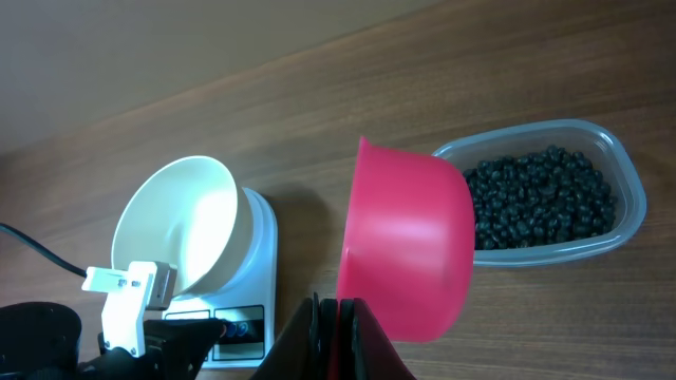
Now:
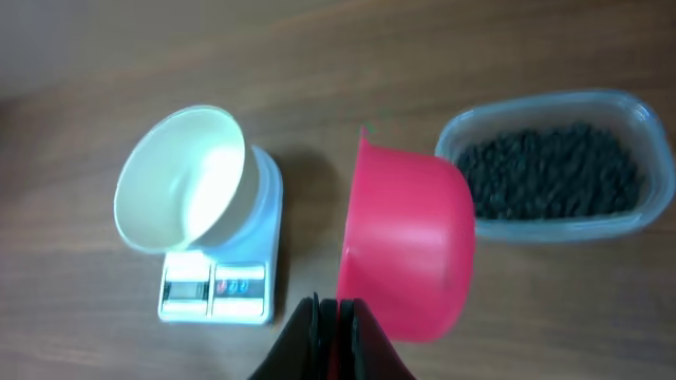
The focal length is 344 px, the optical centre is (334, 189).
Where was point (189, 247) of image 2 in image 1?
[188, 293]
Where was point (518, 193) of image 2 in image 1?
[501, 220]
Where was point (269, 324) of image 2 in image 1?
hidden
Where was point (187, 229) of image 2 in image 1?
[185, 275]
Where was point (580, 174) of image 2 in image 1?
[558, 198]
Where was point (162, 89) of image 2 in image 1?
[156, 136]
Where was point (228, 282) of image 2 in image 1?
[227, 325]
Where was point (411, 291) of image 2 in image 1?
moved
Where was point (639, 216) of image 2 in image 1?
[618, 235]
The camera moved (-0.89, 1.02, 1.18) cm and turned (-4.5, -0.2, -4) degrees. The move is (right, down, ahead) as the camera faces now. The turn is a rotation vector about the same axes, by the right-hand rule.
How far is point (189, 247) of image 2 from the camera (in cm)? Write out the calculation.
Match in image 1: (188, 293)
Lens distortion: small
Without the rotation = (188, 293) rotated by (4.5, 0.2, 4) degrees = (186, 254)
Shift in y = 254 - 247 = 7 px, too small to triangulate
Depth by eye ≈ 32.5 cm
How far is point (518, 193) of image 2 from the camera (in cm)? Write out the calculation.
Match in image 1: (501, 220)
Lens distortion: small
Without the rotation = (501, 220) rotated by (4.5, 0.2, 4) degrees = (500, 205)
Shift in x = 500 - 518 = -18 px
Pixels from centre = 500 - 334 = 166 px
Depth = (focal length * move right - pixels from centre * move ahead) / shift = (344 * (-0.89) - 166 * 1.18) / (-18) = (-306.16 - 195.88) / (-18) = -502.04 / (-18) = 27.9 cm
